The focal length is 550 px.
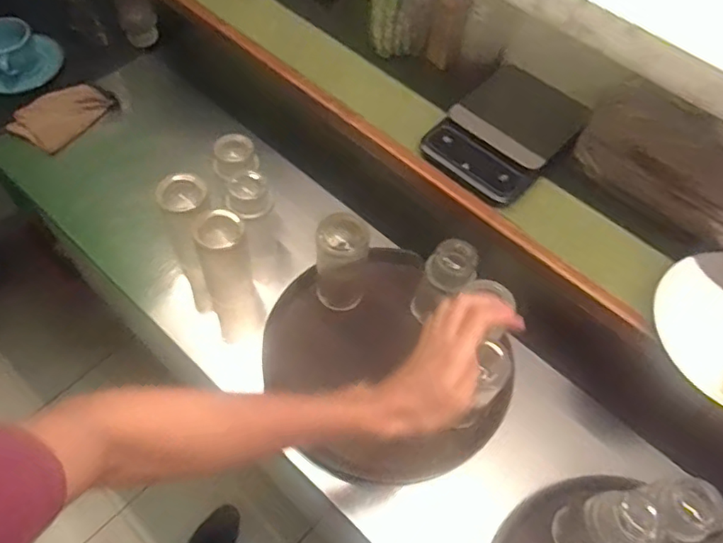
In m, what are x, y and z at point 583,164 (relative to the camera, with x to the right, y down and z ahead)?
(0.275, -0.130, 0.720)

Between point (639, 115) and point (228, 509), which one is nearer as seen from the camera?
point (639, 115)

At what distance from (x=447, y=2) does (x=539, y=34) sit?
13.1 centimetres

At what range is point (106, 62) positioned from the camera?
110.1 centimetres

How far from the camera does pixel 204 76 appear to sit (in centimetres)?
115.5

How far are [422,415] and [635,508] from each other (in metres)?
0.271

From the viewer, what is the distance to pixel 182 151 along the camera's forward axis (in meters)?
0.984

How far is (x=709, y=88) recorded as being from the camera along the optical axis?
501 millimetres

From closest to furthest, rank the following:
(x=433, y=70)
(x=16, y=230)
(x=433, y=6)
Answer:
(x=433, y=6) → (x=433, y=70) → (x=16, y=230)

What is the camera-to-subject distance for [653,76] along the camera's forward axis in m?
0.518

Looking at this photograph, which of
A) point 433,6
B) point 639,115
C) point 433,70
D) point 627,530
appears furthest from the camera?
point 433,70

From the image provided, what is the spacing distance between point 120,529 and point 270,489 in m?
0.431

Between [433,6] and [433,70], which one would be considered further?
[433,70]

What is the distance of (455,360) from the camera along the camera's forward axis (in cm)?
51.6

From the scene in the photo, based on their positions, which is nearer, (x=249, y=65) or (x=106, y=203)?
(x=106, y=203)

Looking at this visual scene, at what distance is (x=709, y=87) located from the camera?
50.2 cm

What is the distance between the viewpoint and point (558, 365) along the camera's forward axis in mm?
793

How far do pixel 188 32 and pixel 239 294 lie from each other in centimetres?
59.2

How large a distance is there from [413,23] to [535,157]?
260 millimetres

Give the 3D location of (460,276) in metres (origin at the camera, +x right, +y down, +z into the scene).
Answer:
(0.126, 0.008, 0.719)

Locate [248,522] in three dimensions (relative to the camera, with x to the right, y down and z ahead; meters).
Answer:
(-0.310, 0.686, 1.450)

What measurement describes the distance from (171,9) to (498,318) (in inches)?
35.73

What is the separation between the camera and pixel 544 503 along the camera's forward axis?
68.2 centimetres
